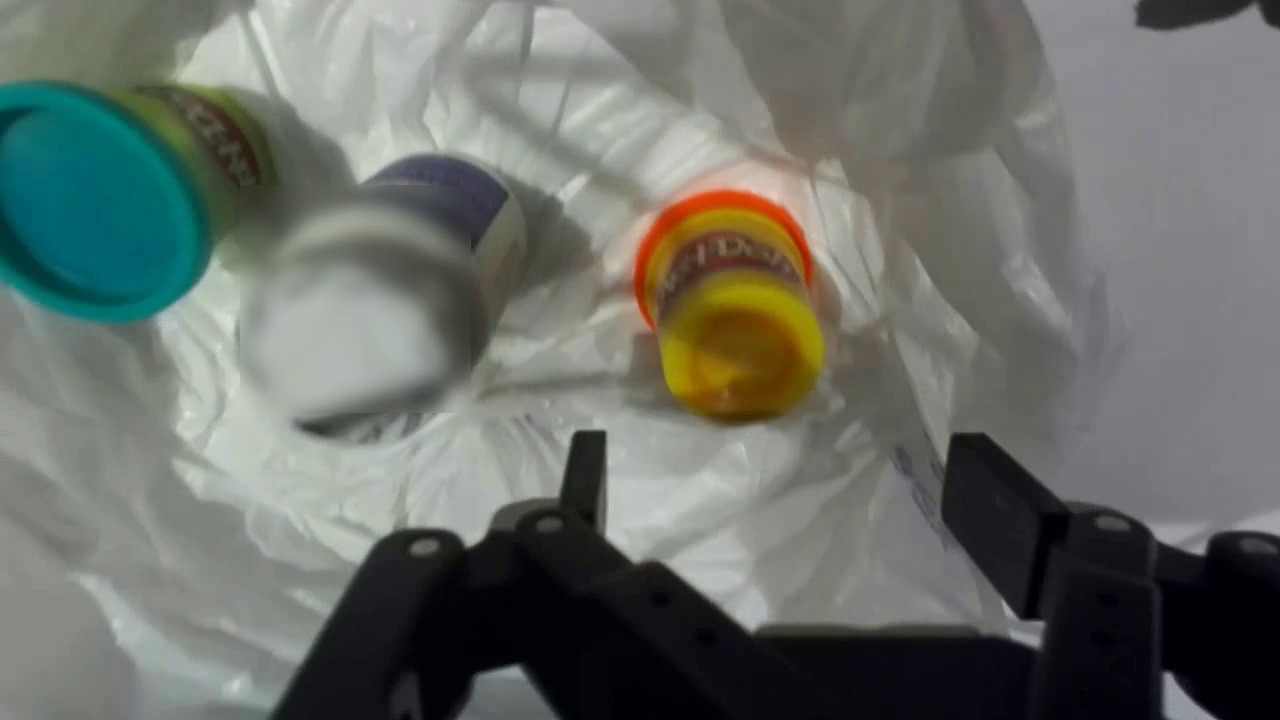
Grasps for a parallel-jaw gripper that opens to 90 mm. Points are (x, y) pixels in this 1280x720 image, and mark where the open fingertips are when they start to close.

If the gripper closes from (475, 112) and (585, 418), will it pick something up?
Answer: No

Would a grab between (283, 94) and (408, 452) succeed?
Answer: Yes

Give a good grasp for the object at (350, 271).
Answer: [[238, 203], [523, 362]]

